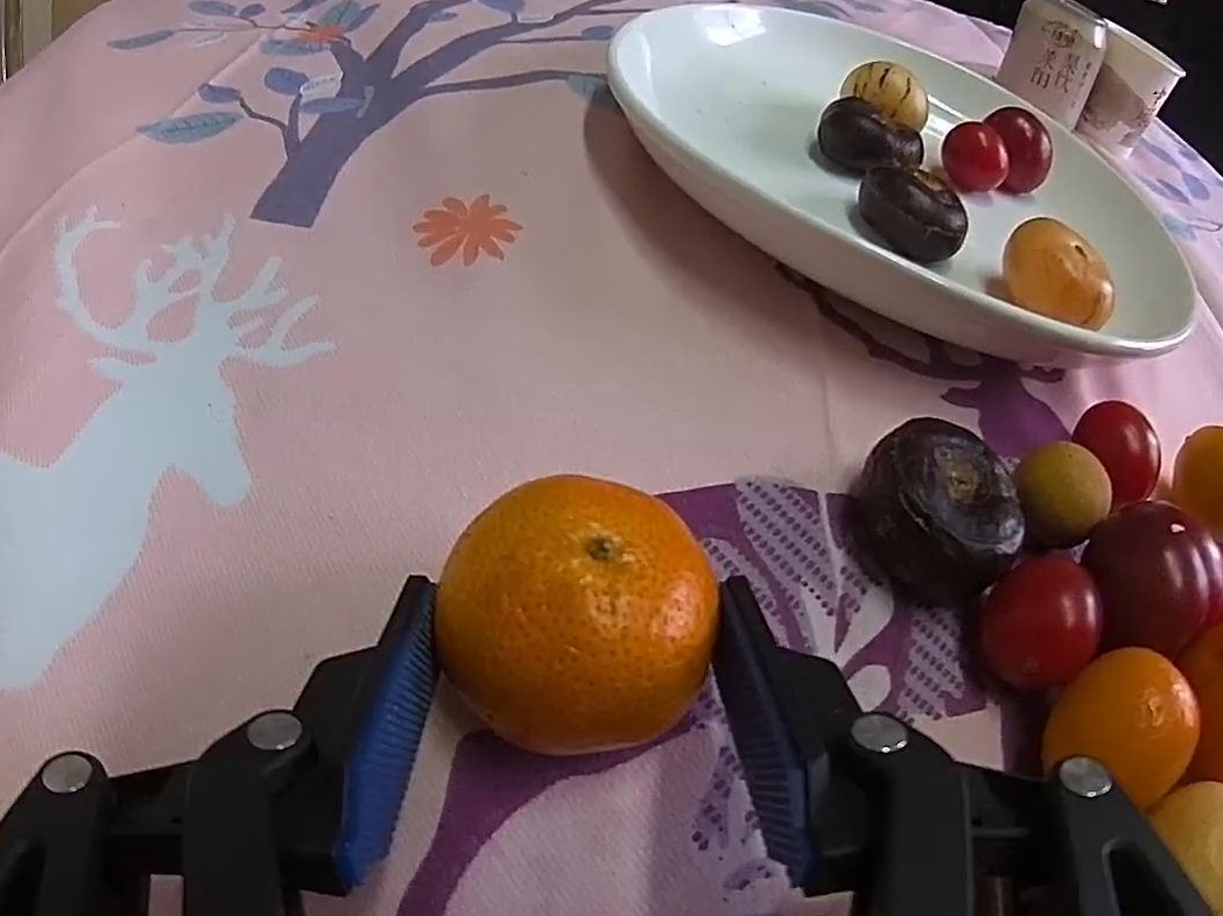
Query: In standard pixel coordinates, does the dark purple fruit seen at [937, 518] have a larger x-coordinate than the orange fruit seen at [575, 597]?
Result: Yes
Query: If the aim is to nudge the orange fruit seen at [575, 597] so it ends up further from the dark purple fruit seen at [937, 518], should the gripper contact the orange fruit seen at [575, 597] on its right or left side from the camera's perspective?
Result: Right
